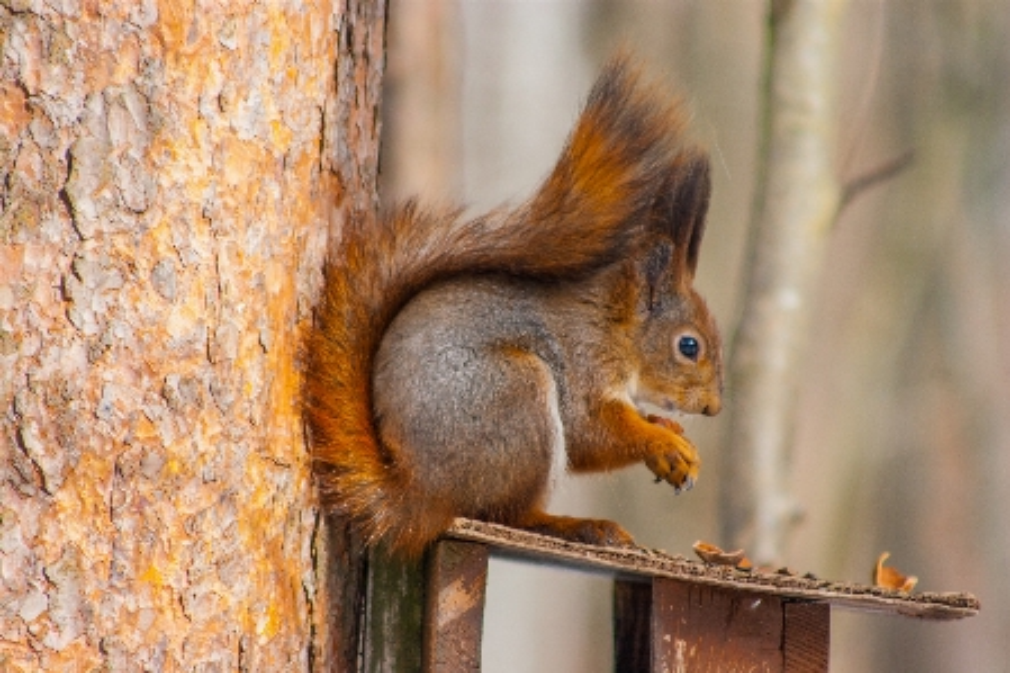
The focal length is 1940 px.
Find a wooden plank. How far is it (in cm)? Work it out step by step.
Pixel: (707, 575)
Edges: (446, 534), (977, 611)
Apparent size = √((977 − 446)² + (611 − 534)²) = 537 px
Real size ≈ 21.1 cm
Depth = focal length × real size / apparent size = 1940 × 21.1 / 537 = 76.2 cm
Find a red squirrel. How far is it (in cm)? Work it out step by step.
Pixel: (518, 336)
Edges: (338, 512), (707, 160)
Apparent size = √((707 − 338)² + (512 − 160)²) = 510 px
Real size ≈ 21.4 cm
Depth = focal length × real size / apparent size = 1940 × 21.4 / 510 = 81.4 cm
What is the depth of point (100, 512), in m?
0.70
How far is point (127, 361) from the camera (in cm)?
70.4
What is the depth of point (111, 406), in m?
0.70
